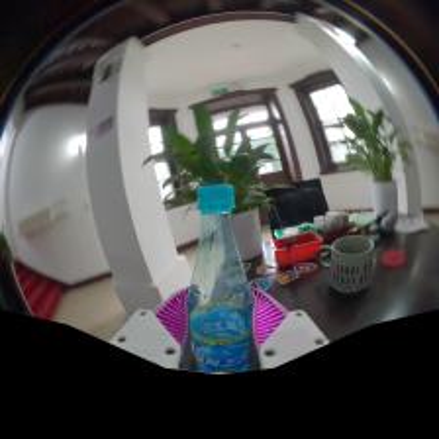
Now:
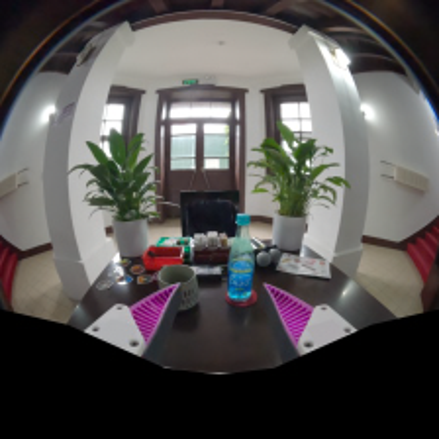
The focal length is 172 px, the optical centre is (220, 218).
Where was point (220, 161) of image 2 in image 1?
[272, 164]
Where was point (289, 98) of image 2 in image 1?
[316, 87]
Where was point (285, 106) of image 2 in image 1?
[314, 96]
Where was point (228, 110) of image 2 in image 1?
[265, 112]
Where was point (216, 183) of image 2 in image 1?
[274, 186]
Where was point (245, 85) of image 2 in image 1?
[273, 83]
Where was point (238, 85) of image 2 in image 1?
[265, 85]
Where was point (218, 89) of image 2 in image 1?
[248, 93]
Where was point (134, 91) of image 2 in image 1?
[166, 111]
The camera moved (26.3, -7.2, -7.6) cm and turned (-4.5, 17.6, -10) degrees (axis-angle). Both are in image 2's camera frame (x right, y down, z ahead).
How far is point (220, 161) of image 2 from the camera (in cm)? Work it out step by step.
Same point in image 1: (272, 164)
Lens distortion: small
With the camera's turn undone = (272, 164) rotated by (4.5, -17.6, 10) degrees = (228, 157)
Disparity in x = 228 - 220 = 8 px, too small to triangulate
Estimated depth ≈ 367.5 cm
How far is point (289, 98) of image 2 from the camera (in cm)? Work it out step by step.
Same point in image 1: (316, 87)
Lens distortion: too large to triangulate
Estimated depth ≈ 275.3 cm
